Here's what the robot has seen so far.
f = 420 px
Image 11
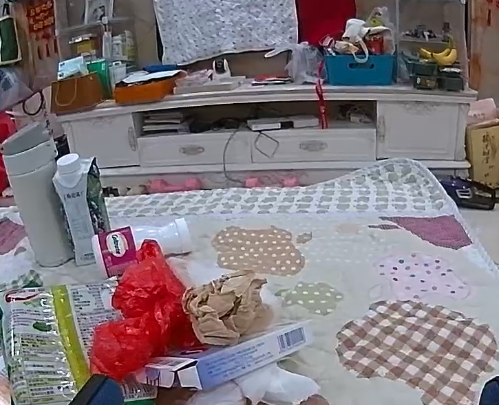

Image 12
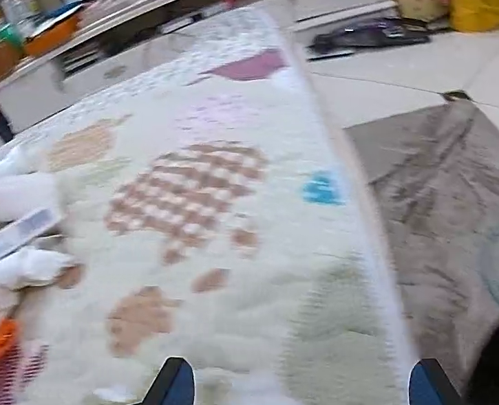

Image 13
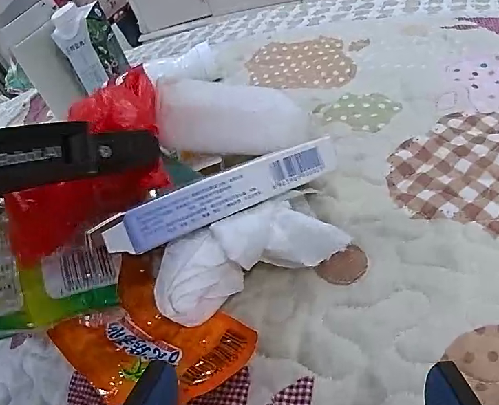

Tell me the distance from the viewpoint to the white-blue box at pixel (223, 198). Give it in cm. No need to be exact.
18 centimeters.

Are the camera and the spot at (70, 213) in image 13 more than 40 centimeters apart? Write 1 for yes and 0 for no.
0

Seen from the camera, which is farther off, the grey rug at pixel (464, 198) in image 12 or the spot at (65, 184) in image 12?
The grey rug at pixel (464, 198) in image 12.

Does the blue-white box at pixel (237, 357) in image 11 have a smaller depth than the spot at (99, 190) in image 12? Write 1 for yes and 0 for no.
1

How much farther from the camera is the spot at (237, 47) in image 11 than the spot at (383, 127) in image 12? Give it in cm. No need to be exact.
86 centimeters.

